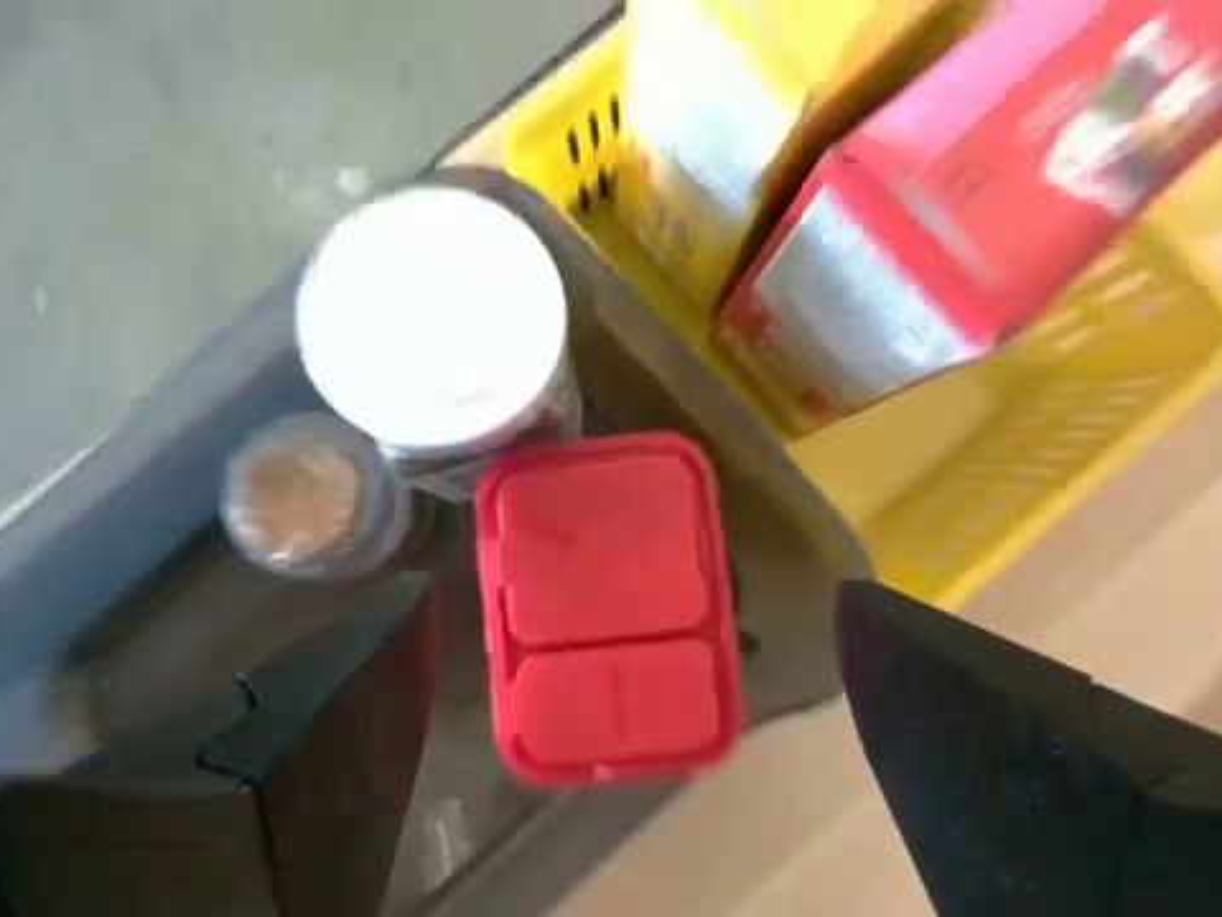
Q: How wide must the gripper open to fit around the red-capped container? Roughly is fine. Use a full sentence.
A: The real-world width of the red-capped container is close to 5 cm.
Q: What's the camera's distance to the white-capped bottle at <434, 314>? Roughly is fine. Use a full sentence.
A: The camera is separated from the white-capped bottle at <434, 314> by 14 cm.
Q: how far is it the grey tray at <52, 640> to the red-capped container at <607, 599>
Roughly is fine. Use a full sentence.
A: The 3D distance between the grey tray and the red-capped container comes to 17 cm.
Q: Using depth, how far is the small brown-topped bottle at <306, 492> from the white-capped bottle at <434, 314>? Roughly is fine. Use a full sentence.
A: The estimated distance from the white-capped bottle at <434, 314> to the small brown-topped bottle at <306, 492> is 7 cm.
